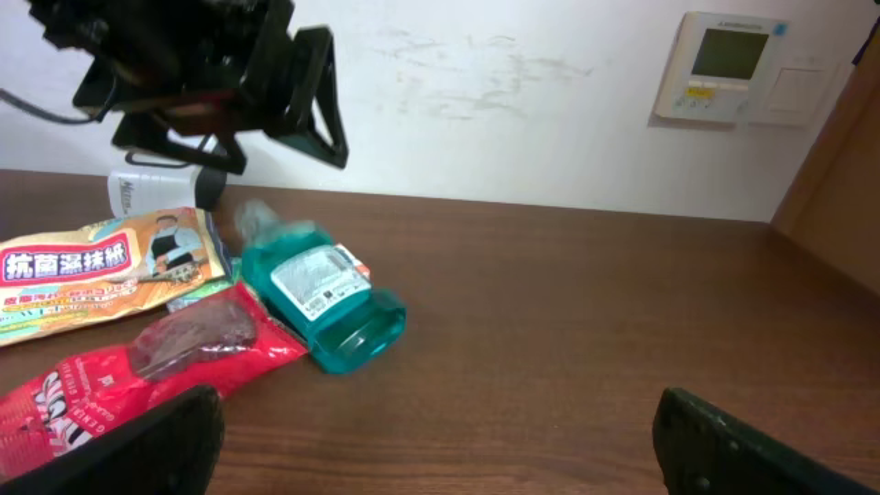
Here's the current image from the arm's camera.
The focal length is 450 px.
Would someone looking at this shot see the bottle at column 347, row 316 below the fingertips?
no
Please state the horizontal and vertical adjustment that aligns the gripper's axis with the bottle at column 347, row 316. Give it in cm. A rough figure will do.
left: 7 centimeters and down: 11 centimeters
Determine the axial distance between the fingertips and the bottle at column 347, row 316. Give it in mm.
207 millimeters
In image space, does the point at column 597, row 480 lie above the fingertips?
no
